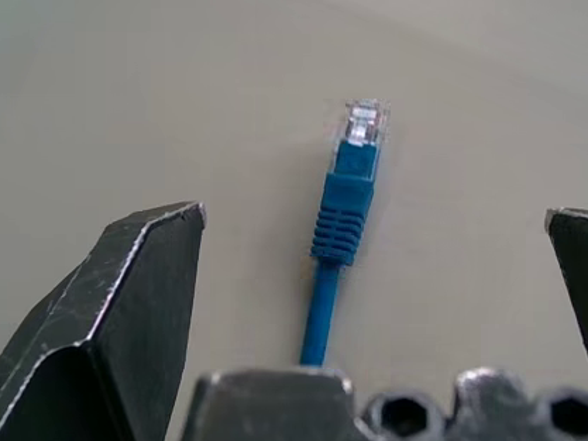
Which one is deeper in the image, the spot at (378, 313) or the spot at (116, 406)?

spot at (378, 313)

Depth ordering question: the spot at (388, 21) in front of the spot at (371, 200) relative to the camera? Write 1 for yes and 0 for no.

0

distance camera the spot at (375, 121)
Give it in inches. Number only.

5.9

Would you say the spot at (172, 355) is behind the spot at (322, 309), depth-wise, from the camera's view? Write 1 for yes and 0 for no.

0

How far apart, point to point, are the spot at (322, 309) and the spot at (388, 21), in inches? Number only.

3.7

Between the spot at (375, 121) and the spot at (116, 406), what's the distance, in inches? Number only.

4.2

